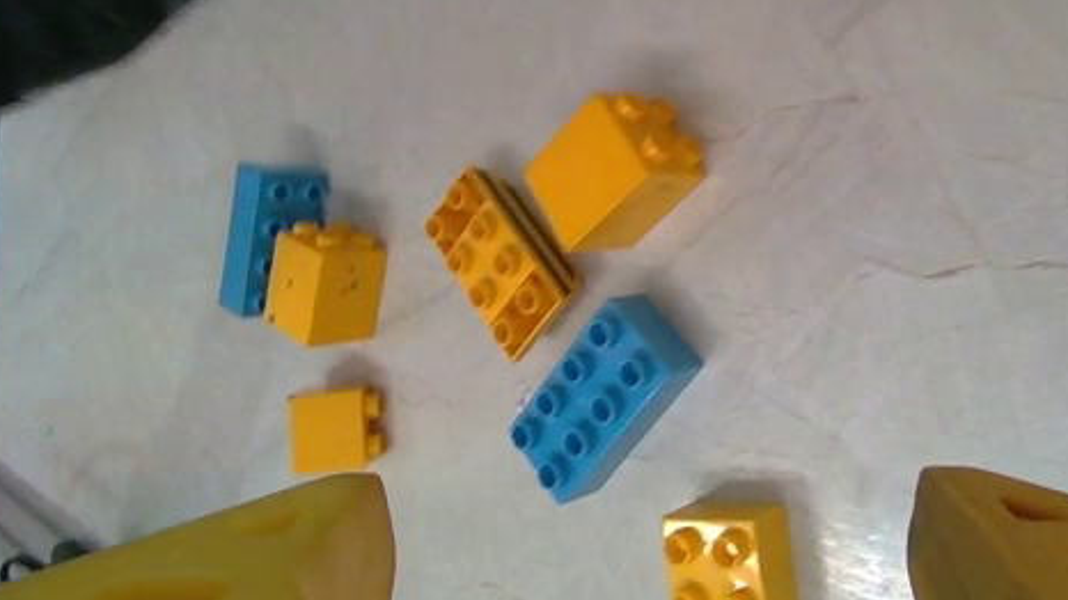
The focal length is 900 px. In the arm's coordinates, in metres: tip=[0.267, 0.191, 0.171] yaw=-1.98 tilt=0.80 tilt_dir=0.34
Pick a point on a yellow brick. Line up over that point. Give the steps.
Yellow brick: at (727, 550)
Spot straight below the gripper: (1017, 365)
Error right in the picture ≈ -0.075 m
Error up in the picture ≈ -0.052 m
Picture right, in the arm's axes = (cos(yaw), sin(yaw)) = (cos(-1.98), sin(-1.98)) = (-0.398, -0.917)
Picture up, in the arm's axes = (-sin(yaw), cos(yaw)) = (0.917, -0.398)
Move = error right × picture right + error up × picture up = -0.075 × (-0.398, -0.917) + (-0.052) × (0.917, -0.398) = (-0.018, 0.089) m
Goal = tip + move = (0.267, 0.191) + (-0.018, 0.089) = (0.249, 0.280) m
Distance to move = √((-0.018)² + 0.089²) = 0.091 m
Lined up already (within 0.02 m)? 0.091 ≥ 0.02, so no
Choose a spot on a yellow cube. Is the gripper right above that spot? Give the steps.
Yellow cube: at (622, 166)
Spot straight below the gripper: (1017, 365)
Error right in the picture ≈ -0.098 m
Error up in the picture ≈ 0.055 m
Picture right, in the arm's axes = (cos(yaw), sin(yaw)) = (cos(-1.98), sin(-1.98)) = (-0.398, -0.917)
Picture up, in the arm's axes = (-sin(yaw), cos(yaw)) = (0.917, -0.398)
Move = error right × picture right + error up × picture up = -0.098 × (-0.398, -0.917) + 0.055 × (0.917, -0.398) = (0.089, 0.068) m
Goal = tip + move = (0.267, 0.191) + (0.089, 0.068) = (0.356, 0.259) m
Distance to move = √(0.089² + 0.068²) = 0.112 m
Lined up (within 0.02 m)? 0.112 ≥ 0.02, so no
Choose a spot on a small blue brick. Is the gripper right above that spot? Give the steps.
Small blue brick: at (273, 200)
Spot straight below the gripper: (1017, 365)
Error right in the picture ≈ -0.284 m
Error up in the picture ≈ 0.056 m
Picture right, in the arm's axes = (cos(yaw), sin(yaw)) = (cos(-1.98), sin(-1.98)) = (-0.398, -0.917)
Picture up, in the arm's axes = (-sin(yaw), cos(yaw)) = (0.917, -0.398)
Move = error right × picture right + error up × picture up = -0.284 × (-0.398, -0.917) + 0.056 × (0.917, -0.398) = (0.164, 0.238) m
Goal = tip + move = (0.267, 0.191) + (0.164, 0.238) = (0.431, 0.429) m
Distance to move = √(0.164² + 0.238²) = 0.289 m
Lined up (within 0.02 m)? 0.289 ≥ 0.02, so no
